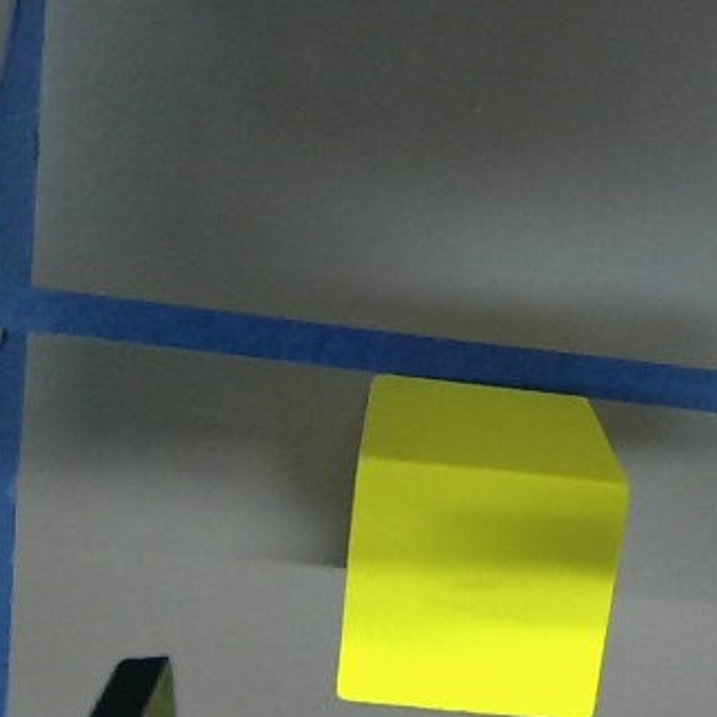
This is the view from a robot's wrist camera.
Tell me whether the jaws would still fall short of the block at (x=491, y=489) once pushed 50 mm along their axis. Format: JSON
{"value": false}
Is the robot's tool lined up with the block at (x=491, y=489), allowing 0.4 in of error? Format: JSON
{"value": false}
